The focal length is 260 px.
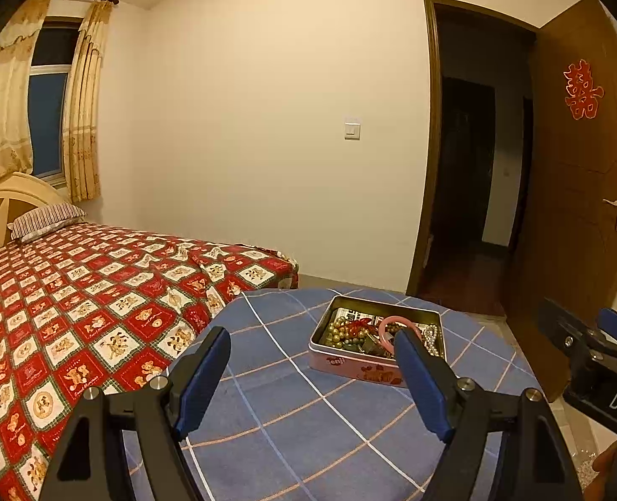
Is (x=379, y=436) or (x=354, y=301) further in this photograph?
(x=354, y=301)

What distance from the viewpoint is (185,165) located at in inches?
67.58

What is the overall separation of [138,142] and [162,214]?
721 millimetres

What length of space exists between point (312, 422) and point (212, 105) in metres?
1.871

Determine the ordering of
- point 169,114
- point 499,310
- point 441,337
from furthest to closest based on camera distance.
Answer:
point 169,114
point 499,310
point 441,337

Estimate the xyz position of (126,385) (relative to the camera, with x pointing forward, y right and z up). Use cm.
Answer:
(27.1, -26.7, -19.3)

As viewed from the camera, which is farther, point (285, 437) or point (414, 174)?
point (414, 174)

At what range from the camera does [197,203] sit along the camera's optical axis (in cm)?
179.2

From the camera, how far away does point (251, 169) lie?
62.59 inches

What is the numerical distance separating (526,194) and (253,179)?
3.086 meters

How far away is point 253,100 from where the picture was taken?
1434 mm

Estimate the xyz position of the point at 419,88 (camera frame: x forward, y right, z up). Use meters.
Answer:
(1.142, 0.609, 0.911)

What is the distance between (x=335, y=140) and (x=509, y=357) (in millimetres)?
1356

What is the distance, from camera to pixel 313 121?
1387 millimetres

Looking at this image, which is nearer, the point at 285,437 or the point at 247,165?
the point at 285,437

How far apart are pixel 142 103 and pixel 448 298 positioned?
2957 mm

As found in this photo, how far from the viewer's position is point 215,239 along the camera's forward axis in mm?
1845

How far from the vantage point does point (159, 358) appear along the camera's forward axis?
0.341 metres

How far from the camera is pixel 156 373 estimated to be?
312 mm

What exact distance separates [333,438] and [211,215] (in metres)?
1.773

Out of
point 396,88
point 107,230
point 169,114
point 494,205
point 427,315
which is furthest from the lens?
point 494,205

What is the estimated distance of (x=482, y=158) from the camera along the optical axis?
238.8 centimetres

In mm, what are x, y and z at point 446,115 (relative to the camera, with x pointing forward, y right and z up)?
(2373, 1562, 1569)
